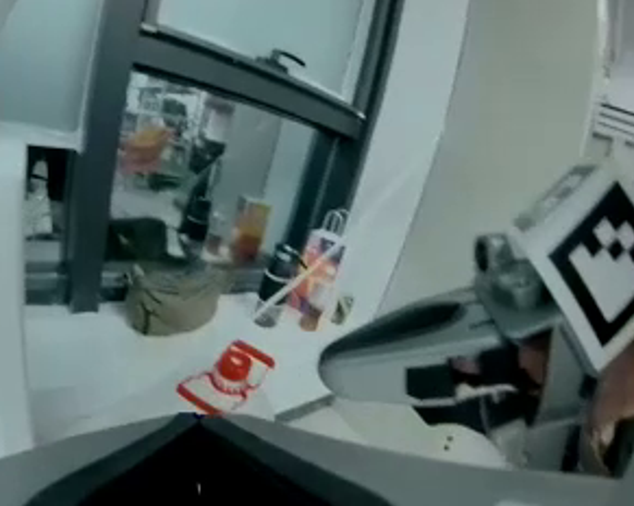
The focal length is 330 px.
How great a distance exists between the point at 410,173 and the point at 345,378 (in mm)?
1088

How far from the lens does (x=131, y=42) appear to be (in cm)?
54.9

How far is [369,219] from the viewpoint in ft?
4.12

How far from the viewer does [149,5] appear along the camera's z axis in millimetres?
557

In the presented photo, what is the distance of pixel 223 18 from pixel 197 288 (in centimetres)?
73.1

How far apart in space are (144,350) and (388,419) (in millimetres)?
964

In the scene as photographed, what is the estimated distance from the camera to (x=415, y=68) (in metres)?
1.15

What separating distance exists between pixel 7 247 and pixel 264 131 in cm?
118.2

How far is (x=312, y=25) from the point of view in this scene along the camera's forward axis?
98.8 cm

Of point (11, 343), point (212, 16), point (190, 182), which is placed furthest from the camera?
point (190, 182)

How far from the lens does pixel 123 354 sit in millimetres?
626

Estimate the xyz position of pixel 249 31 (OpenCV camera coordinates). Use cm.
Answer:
(-15.2, -63.2, 83.0)

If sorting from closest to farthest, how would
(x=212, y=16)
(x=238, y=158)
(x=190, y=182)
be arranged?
(x=212, y=16)
(x=190, y=182)
(x=238, y=158)

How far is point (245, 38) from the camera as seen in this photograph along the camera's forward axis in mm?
828

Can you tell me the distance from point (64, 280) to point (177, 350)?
1.176ft

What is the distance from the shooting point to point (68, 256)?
65.4cm

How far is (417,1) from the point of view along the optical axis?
1.11 metres

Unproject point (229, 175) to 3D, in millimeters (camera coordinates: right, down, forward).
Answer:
(-321, -300, 1213)

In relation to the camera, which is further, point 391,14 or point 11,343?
point 391,14

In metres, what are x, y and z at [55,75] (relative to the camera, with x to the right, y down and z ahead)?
(-0.535, -0.406, 0.508)

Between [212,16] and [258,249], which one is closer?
[212,16]

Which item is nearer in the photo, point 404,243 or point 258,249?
point 404,243

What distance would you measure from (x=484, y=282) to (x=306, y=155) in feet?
4.27
